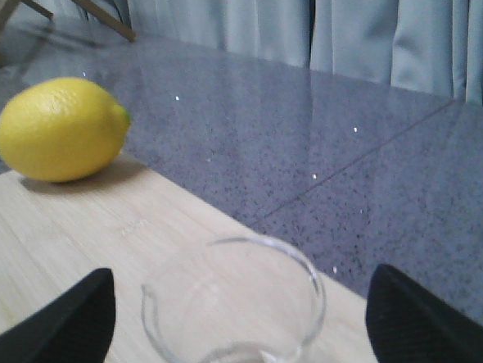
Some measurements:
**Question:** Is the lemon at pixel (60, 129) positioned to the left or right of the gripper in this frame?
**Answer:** left

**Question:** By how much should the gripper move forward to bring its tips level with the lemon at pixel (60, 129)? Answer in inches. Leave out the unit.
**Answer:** 6

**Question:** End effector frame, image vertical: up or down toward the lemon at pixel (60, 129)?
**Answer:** up

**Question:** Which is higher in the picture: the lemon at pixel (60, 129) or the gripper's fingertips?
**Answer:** the lemon at pixel (60, 129)

